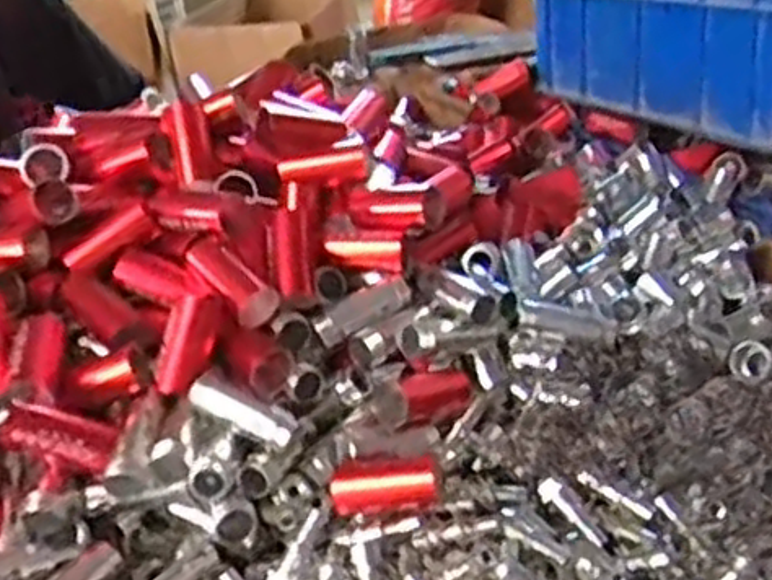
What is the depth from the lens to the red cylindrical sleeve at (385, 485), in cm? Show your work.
Edge pixels: (328, 491), (441, 481)
True size parallel to the image plane ~ 6.7 cm
Size in pixels = sqrt((441 - 328)**2 + (491 - 481)**2) = 113 px
Focal length ~ 990 px
Distance = focal length * true size / size in pixels = 990 * 6.7 / 113 = 58.7 cm
